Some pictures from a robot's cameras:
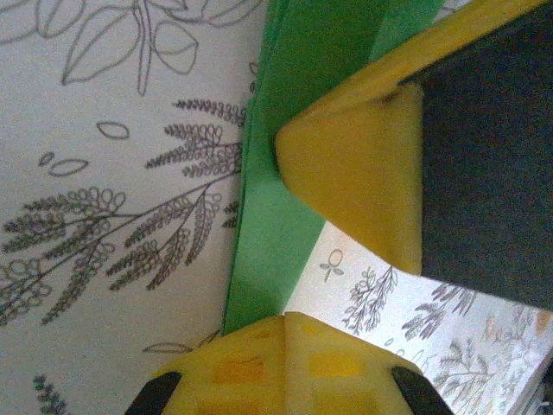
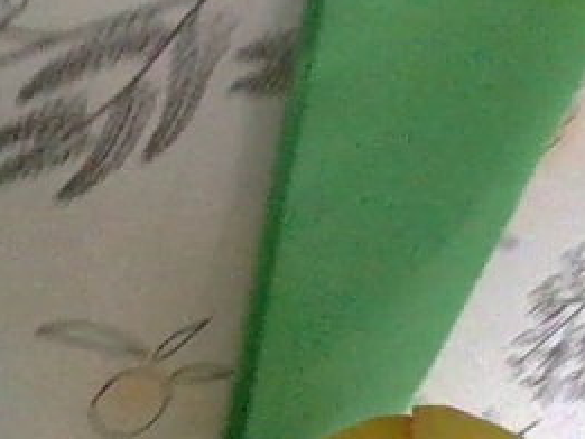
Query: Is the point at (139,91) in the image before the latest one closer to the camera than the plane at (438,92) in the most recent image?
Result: Yes
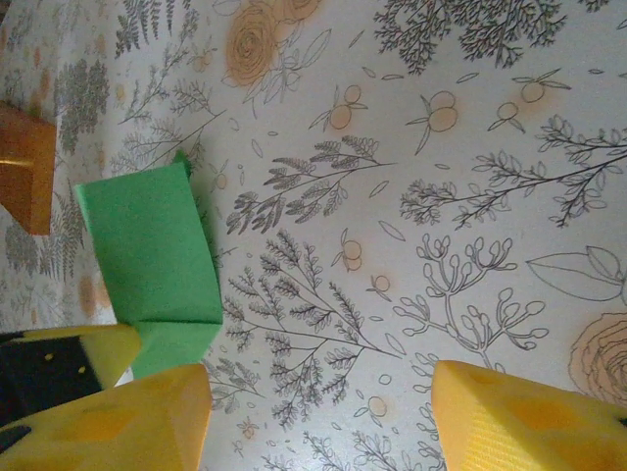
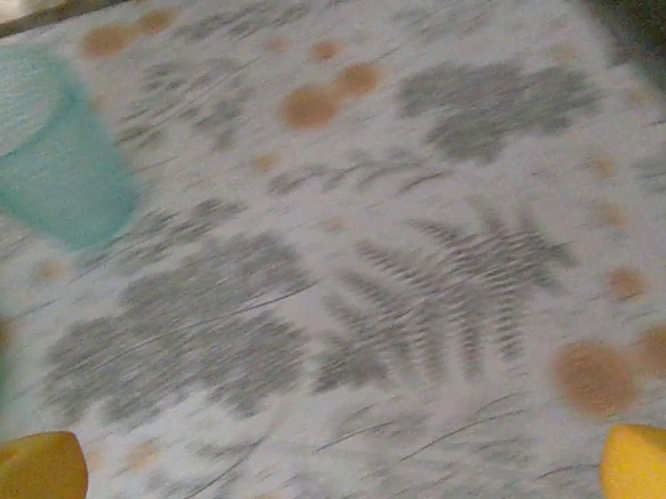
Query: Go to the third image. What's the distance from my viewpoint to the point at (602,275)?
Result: 11.6 cm
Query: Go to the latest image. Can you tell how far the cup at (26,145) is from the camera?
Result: 23.2 cm
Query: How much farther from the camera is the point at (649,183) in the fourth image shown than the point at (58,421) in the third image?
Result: 24.1 cm
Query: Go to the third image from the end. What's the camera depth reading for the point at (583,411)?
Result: 13.5 cm
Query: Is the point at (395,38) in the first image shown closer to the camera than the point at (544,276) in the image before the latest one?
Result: Yes
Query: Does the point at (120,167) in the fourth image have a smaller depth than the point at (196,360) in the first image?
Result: No
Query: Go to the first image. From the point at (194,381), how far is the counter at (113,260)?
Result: 2.8 cm
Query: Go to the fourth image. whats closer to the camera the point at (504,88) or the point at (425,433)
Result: The point at (425,433)
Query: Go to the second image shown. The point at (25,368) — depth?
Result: 9.6 cm
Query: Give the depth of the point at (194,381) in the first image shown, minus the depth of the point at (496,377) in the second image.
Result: -6.4 cm
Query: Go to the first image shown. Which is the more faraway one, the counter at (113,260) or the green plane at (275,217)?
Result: The green plane
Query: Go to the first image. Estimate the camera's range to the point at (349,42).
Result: 9.0 cm
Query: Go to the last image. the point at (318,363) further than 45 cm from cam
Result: No
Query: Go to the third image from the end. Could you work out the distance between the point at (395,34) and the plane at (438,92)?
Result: 1.0 cm
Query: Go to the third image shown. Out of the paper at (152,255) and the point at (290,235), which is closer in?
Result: The point at (290,235)
